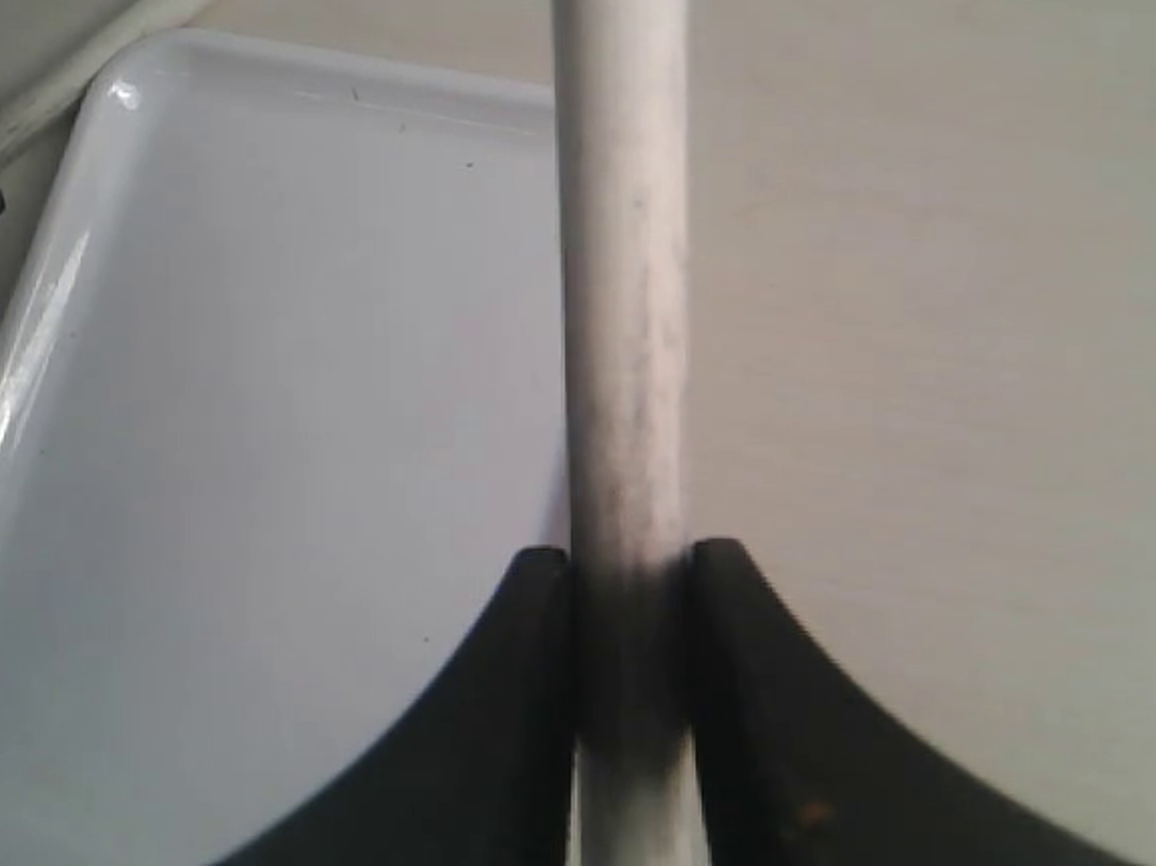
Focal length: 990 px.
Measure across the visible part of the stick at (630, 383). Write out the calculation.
Physical span ≈ 1.2 cm
Endpoints: (568, 383), (684, 383)
Span in the image = 684 - 568 = 116 px
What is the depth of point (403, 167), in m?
0.320
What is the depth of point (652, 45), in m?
0.091
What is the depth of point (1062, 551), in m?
0.272
